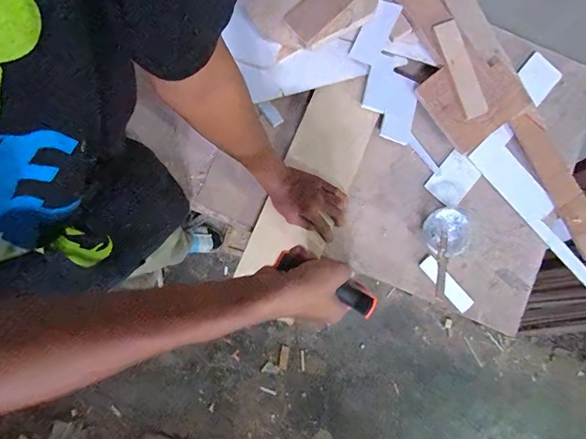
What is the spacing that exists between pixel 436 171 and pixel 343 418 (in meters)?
1.11

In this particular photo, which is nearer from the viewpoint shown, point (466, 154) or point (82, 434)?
point (466, 154)

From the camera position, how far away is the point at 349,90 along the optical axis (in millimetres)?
633

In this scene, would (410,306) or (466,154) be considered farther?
(410,306)

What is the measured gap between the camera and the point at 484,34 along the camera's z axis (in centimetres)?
62.6

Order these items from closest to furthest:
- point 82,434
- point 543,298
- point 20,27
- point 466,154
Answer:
point 20,27
point 466,154
point 543,298
point 82,434

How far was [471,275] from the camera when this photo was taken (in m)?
0.63

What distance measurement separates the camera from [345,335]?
138.6 cm

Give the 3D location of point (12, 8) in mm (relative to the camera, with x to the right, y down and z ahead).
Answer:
(-135, -102, 170)

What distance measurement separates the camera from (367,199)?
63.9cm

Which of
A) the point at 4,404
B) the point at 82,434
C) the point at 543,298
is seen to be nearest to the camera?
the point at 4,404

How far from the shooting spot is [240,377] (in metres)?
1.37

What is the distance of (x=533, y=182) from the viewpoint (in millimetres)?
635

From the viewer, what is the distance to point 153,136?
62.7 cm

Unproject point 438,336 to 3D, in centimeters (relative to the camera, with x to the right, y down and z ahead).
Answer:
(59.5, 47.9, 138.1)

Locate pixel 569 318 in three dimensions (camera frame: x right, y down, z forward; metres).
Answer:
(0.888, 0.317, 1.071)

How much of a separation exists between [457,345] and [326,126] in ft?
3.86

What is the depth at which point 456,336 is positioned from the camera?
4.533ft

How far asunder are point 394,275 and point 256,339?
36.12 inches

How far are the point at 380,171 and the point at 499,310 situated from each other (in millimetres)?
335

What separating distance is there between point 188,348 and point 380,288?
0.81 meters

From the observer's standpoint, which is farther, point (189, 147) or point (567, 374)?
point (567, 374)

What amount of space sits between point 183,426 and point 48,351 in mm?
1290
